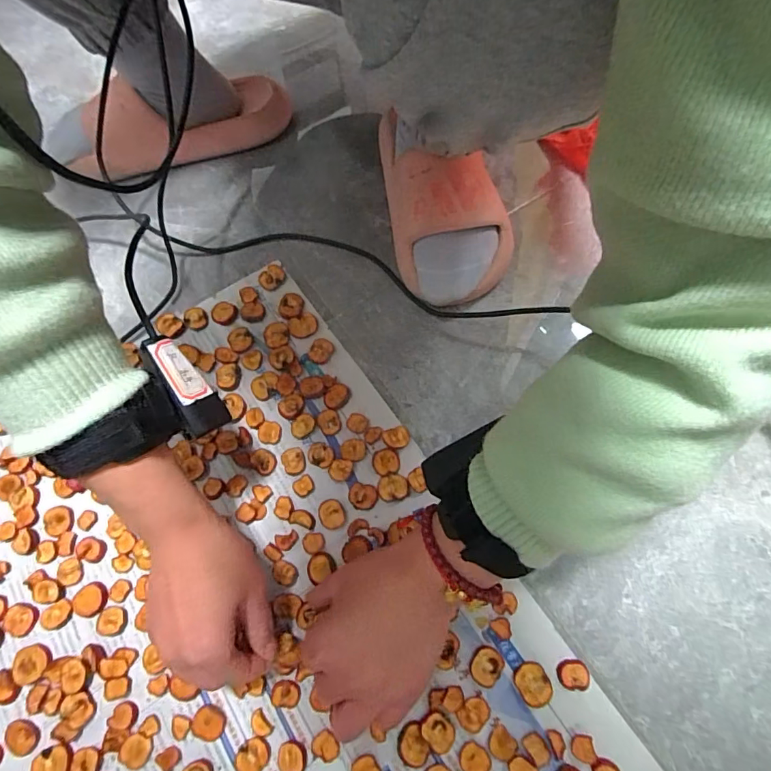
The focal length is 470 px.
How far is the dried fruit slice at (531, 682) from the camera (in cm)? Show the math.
Edges: (521, 663), (545, 705)
Real size ≈ 3.4 cm
Size in the image = √((545 - 521)² + (705 - 663)²) = 48 px
Distance from the camera = focal length · real size / size in the image = 470 · 3.4 / 48 = 33.3 cm
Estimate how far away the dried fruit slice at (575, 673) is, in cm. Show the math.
Edges: (556, 675), (590, 675)
Real size ≈ 2.3 cm
Size in the image = 590 - 556 = 34 px
Distance from the camera = focal length · real size / size in the image = 470 · 2.3 / 34 = 31.8 cm
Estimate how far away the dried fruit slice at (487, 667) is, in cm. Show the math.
Edges: (487, 646), (487, 688)
Real size ≈ 2.9 cm
Size in the image = 688 - 646 = 42 px
Distance from the camera = focal length · real size / size in the image = 470 · 2.9 / 42 = 32.5 cm
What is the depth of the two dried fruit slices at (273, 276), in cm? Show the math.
Edges: (260, 285), (284, 269)
Real size ≈ 2.9 cm
Size in the image = √((284 - 260)² + (285 - 269)²) = 29 px
Distance from the camera = focal length · real size / size in the image = 470 · 2.9 / 29 = 47.0 cm
